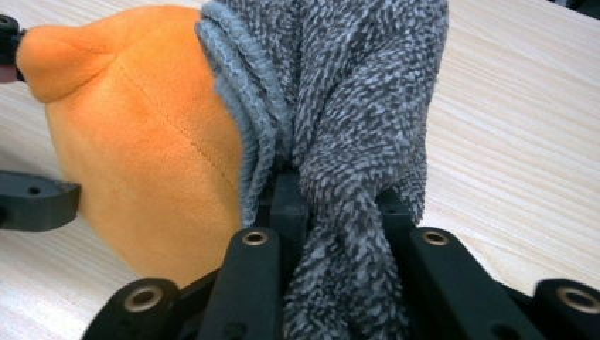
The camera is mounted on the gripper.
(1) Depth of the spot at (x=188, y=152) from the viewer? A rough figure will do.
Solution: Around 112 mm.
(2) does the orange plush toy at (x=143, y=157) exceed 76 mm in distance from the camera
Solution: Yes
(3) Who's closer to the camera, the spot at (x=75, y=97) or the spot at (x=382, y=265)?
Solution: Looks like the spot at (x=382, y=265).
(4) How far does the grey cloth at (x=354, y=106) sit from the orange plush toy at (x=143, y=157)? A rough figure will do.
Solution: approx 77 mm
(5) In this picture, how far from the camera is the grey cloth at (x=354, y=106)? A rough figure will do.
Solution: The camera is 82 mm from the grey cloth at (x=354, y=106).
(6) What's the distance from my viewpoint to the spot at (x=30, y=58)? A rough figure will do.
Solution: That's 89 mm.
